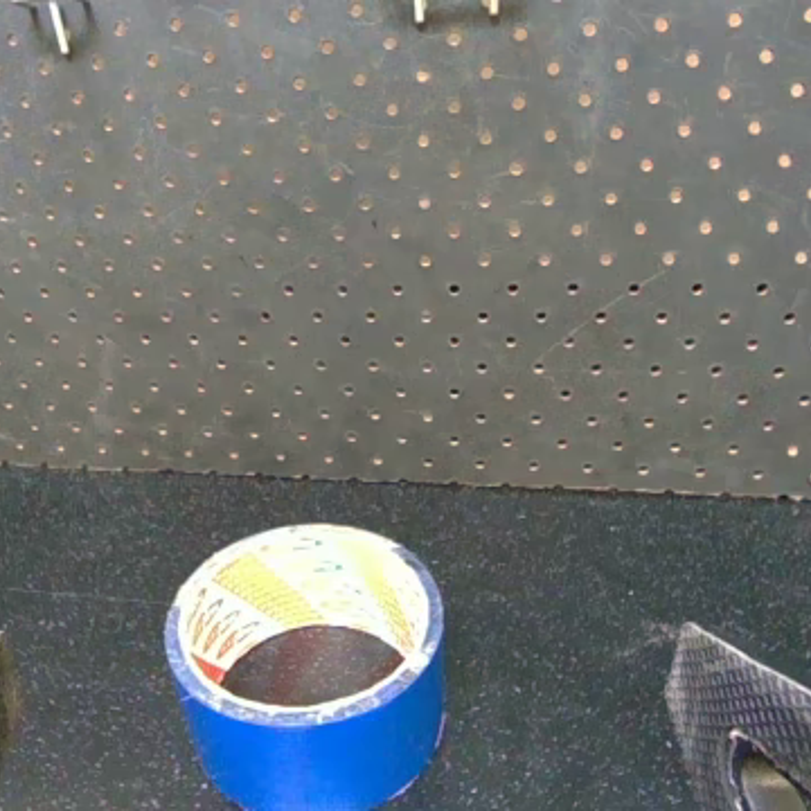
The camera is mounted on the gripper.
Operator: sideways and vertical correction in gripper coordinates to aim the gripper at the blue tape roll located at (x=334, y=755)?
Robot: 0.4 cm to the left, then 11.4 cm down.
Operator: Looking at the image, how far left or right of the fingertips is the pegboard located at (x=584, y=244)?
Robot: 9.8 cm to the right.
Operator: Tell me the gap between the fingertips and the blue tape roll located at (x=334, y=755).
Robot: About 13.3 cm.
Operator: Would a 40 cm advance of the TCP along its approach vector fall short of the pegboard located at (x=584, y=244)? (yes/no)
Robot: No.
